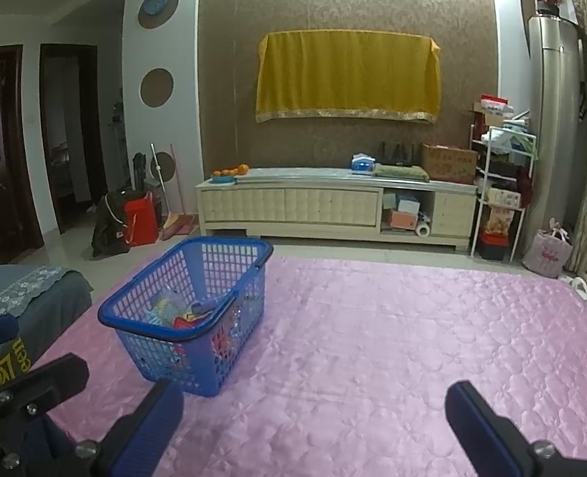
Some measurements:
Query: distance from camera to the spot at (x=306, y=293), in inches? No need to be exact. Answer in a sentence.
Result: The range from the camera to the spot at (x=306, y=293) is 24 inches.
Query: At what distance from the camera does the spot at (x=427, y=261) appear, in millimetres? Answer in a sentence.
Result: The spot at (x=427, y=261) sits 1674 millimetres from the camera.
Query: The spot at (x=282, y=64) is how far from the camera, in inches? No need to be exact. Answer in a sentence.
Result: Seen from the camera, the spot at (x=282, y=64) lies at a depth of 72 inches.
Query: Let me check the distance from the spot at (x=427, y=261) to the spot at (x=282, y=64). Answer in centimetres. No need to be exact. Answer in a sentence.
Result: A string stretched from the spot at (x=427, y=261) to the spot at (x=282, y=64) would measure 152 centimetres.
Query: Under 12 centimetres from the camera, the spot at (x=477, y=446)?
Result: Yes
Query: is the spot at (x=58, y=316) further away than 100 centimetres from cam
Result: No
